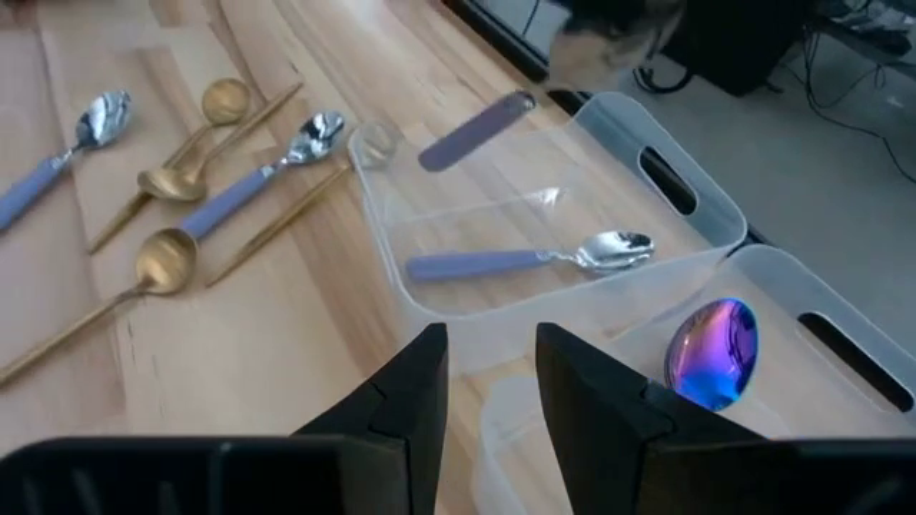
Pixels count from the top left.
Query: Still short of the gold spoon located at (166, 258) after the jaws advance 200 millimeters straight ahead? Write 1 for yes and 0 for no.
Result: 0
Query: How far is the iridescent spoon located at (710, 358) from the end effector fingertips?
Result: 18.6 centimeters.
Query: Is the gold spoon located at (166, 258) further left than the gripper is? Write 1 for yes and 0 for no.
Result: 1
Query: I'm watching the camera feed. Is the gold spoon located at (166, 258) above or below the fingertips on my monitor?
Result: Above.
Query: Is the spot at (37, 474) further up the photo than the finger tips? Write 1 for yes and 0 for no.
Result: 0.
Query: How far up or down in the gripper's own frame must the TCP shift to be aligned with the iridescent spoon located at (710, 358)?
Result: 7.9 centimeters down.
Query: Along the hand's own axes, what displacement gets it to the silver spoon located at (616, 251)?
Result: 9.5 centimeters right, 4.6 centimeters down and 19.3 centimeters forward.
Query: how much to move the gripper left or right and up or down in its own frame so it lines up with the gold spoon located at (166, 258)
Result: 17.8 centimeters left and 3.7 centimeters down.
